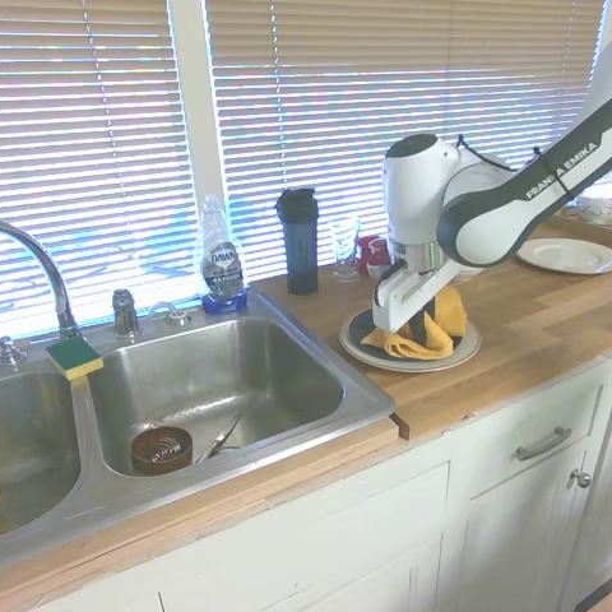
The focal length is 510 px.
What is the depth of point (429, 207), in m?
0.668
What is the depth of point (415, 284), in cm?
75.5
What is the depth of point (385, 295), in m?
0.718
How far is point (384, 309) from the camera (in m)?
0.729
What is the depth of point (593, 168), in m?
0.533
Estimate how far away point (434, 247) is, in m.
0.709
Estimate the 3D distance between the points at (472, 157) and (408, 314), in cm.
24.2
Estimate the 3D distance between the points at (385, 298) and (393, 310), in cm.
2.2
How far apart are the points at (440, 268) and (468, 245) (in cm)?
20.4
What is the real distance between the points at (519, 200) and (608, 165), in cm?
9.3
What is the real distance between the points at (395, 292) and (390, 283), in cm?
1.5
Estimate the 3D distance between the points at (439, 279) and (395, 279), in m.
0.106
